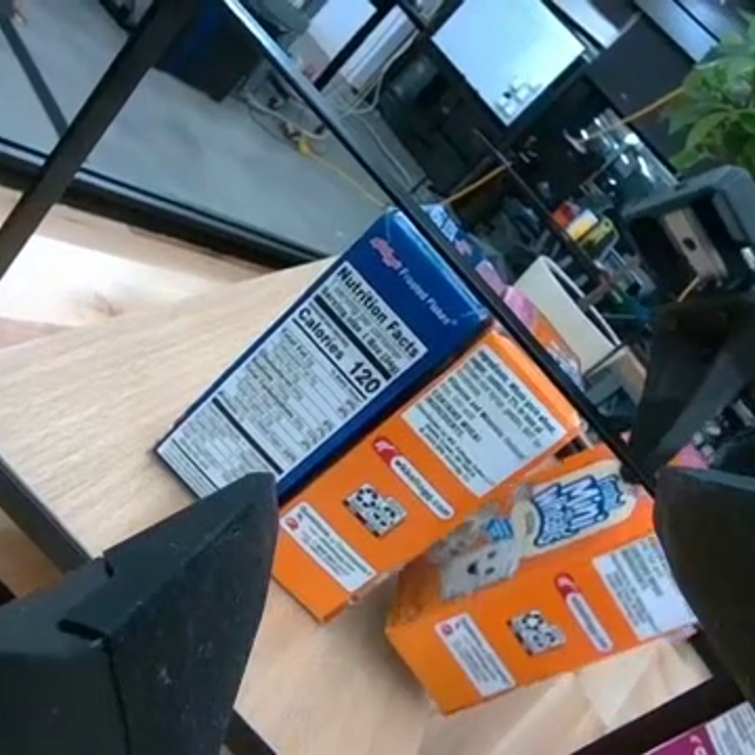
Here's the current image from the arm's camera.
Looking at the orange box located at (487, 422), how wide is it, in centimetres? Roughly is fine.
I'd say 4 centimetres.
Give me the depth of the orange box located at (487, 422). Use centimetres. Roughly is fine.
It's 19 centimetres away.
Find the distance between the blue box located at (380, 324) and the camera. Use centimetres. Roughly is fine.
19 centimetres, roughly.
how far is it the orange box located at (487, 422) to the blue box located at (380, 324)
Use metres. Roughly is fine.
Estimated: 0.04 metres.
